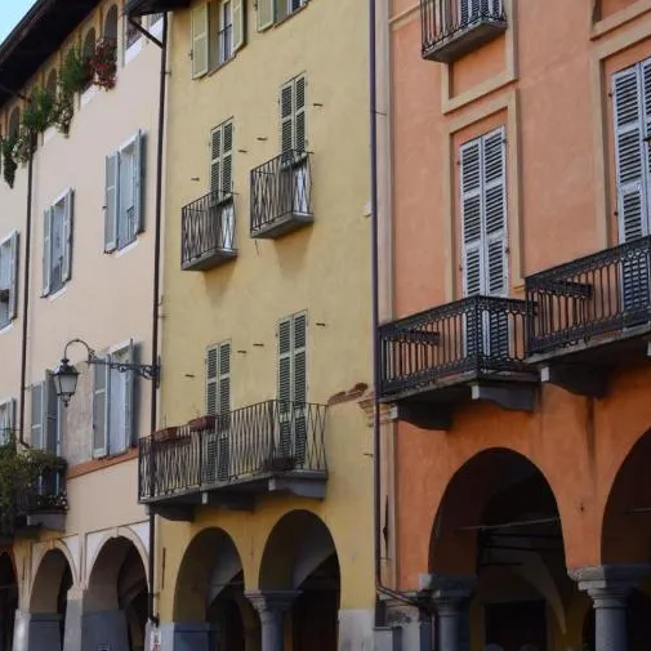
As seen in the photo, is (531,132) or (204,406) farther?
(204,406)

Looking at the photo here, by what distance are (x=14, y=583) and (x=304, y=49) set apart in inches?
643

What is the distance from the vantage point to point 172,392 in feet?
83.4

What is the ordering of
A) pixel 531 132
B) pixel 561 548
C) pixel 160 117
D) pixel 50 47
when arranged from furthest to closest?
pixel 50 47
pixel 160 117
pixel 561 548
pixel 531 132

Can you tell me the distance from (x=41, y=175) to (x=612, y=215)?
60.3 feet

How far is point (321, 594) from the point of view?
2790 cm

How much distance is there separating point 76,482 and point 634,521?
47.9ft

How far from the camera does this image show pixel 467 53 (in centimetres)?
1897

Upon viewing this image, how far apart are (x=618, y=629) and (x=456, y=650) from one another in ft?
9.46

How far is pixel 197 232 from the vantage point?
24382 millimetres

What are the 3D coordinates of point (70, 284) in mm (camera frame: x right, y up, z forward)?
(-4666, 754, 30258)

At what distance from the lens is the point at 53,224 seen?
31479mm

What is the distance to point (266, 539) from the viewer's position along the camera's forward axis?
72.6ft

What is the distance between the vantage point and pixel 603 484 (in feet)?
53.8

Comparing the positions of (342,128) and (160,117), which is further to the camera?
(160,117)

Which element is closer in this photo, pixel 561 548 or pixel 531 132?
pixel 531 132

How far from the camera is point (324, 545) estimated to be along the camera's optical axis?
22.4 metres

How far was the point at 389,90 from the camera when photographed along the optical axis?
20495 millimetres

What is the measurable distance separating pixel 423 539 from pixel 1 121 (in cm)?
1975

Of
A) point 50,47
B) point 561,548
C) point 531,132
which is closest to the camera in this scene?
point 531,132

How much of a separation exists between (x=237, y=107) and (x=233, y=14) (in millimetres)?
1574

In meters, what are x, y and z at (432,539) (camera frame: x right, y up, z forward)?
(1.22, -2.44, 18.87)

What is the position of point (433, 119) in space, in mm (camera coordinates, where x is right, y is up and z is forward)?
(1273, 2425, 19512)
